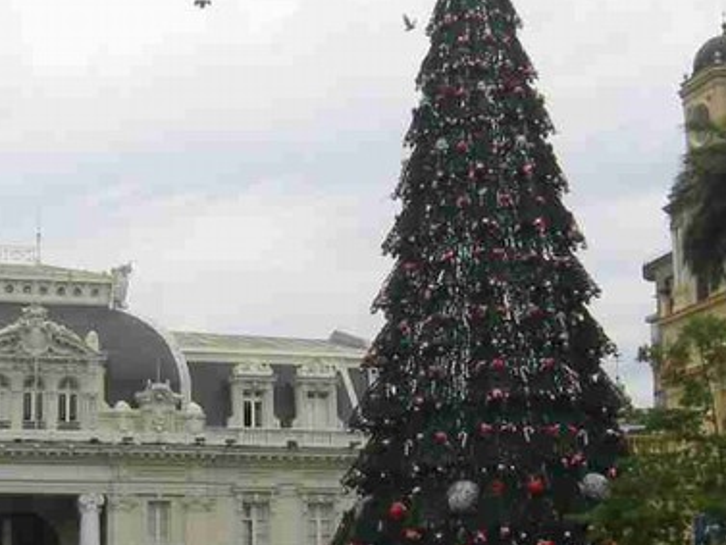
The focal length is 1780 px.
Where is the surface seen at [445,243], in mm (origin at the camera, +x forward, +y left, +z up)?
(43749, -2028, 706)

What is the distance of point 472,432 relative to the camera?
4220 centimetres

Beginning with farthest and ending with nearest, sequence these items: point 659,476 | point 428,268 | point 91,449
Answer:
1. point 91,449
2. point 428,268
3. point 659,476

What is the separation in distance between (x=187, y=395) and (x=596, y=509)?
35931mm

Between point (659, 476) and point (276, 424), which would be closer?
point (659, 476)

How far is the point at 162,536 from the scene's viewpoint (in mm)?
69526

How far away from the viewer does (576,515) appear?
39.6 metres

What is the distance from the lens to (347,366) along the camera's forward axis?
75.8 m

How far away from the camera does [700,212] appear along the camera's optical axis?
143 ft

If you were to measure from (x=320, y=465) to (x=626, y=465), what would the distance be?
35.5 m

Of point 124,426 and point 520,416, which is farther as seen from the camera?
point 124,426

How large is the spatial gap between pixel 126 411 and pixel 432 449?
29463 mm

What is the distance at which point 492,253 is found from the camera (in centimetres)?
4313

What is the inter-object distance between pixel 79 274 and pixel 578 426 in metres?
34.6

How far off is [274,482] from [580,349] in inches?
1165

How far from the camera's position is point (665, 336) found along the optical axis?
208 ft

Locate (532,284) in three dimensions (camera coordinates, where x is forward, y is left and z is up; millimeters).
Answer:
(43332, -4108, -284)

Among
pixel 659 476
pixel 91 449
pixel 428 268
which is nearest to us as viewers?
pixel 659 476

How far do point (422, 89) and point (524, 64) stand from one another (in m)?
2.69

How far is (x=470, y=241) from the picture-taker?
4352cm

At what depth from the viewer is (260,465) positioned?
71.1m

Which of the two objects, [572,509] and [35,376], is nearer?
[572,509]

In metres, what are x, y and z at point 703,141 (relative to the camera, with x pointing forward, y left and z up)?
(46.35, -8.78, 3.37)
